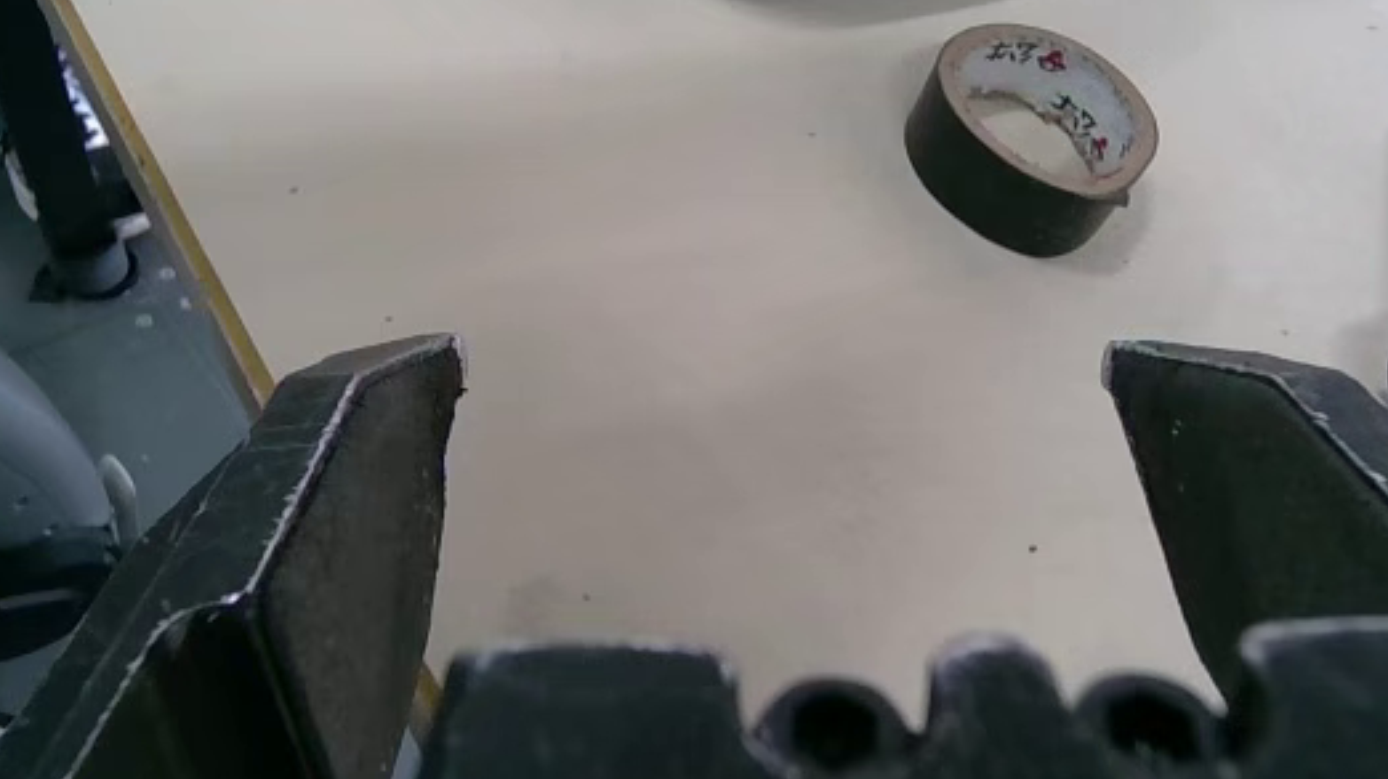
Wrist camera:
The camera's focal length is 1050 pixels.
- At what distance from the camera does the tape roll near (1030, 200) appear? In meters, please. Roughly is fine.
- 0.20m
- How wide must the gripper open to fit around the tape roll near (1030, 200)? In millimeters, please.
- 45mm
